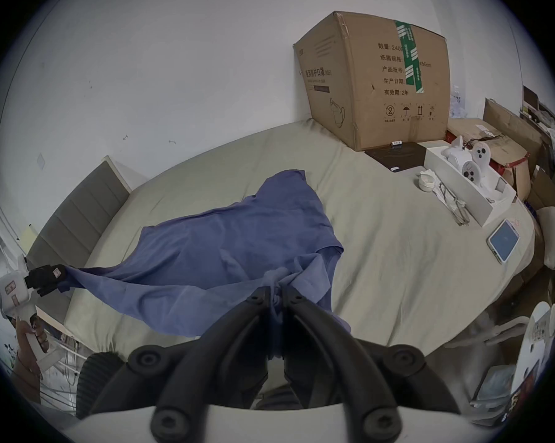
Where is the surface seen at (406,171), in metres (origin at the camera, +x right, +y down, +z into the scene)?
(0.385, -0.144, 0.417)

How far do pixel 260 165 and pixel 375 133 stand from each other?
0.449m

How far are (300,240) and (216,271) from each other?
184 mm

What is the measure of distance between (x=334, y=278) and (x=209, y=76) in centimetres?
115.1

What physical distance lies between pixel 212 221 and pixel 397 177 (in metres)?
0.535

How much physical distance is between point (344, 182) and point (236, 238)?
321 mm

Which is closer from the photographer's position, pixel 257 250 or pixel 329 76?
pixel 257 250

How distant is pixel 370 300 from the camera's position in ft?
0.787

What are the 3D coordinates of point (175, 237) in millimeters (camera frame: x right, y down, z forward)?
(-298, 47, 455)

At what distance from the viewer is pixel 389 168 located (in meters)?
0.445

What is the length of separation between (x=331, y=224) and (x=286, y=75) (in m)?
0.973

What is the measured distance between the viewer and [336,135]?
69.5 centimetres

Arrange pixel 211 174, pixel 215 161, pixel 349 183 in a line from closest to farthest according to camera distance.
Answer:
pixel 349 183
pixel 211 174
pixel 215 161

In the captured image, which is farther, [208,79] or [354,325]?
[208,79]

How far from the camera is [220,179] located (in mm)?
654

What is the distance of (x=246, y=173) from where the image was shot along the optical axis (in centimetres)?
62.9

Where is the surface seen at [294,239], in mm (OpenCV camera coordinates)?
(35, 36, 354)

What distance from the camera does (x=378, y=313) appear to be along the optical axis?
0.728 feet

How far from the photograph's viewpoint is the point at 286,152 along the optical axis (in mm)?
669

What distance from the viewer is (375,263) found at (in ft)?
0.918

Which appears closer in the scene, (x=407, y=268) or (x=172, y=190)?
(x=407, y=268)

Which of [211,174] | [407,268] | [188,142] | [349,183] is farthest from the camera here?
[188,142]

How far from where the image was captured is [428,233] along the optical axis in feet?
0.912
